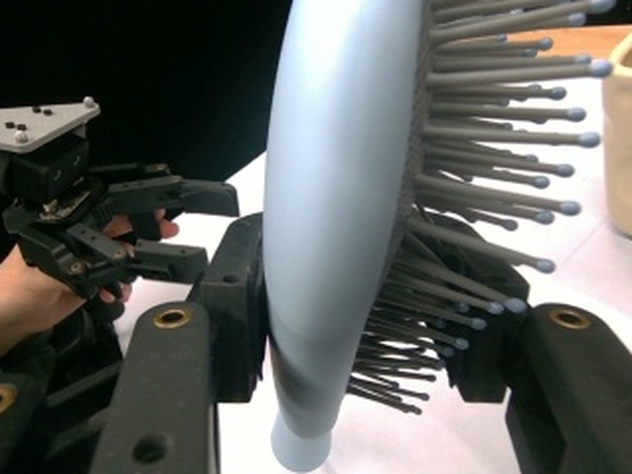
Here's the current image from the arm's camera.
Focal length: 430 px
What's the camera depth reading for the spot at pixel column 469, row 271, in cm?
8.3

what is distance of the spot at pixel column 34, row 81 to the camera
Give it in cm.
81.9

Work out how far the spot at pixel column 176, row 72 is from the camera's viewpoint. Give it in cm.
99.0

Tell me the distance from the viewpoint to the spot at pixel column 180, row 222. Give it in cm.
50.9

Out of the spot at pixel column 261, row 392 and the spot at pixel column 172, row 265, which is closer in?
spot at pixel column 172, row 265

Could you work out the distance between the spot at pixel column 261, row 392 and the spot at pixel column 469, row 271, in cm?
23.2

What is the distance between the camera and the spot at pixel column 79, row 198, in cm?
25.6

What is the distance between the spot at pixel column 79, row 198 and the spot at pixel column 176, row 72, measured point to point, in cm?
83.7

